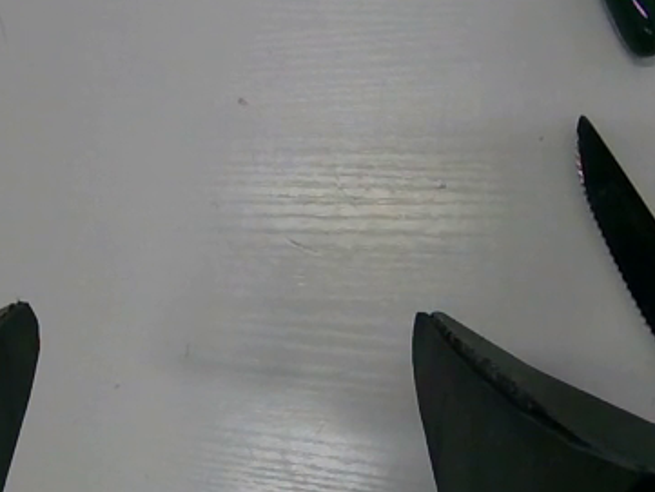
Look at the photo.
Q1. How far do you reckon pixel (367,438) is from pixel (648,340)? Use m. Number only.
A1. 0.09

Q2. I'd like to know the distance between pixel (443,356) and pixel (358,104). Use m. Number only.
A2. 0.14

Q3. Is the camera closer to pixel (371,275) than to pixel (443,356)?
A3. No.

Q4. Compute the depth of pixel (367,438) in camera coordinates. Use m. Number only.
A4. 0.24

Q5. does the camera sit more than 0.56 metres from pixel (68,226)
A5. No.

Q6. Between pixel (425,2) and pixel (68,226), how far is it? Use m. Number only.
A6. 0.15

